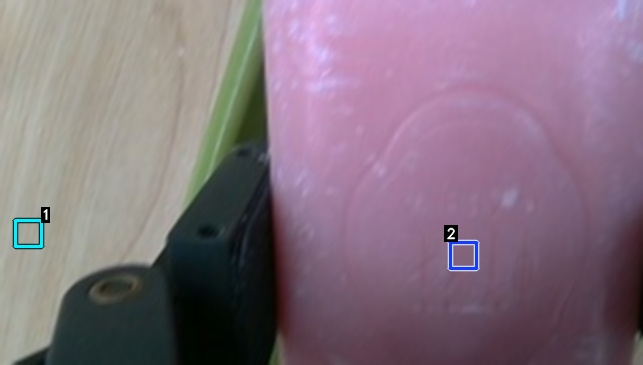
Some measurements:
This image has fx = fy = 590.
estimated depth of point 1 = 17.5 centimetres
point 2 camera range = 6.7 centimetres
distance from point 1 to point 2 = 14.7 centimetres
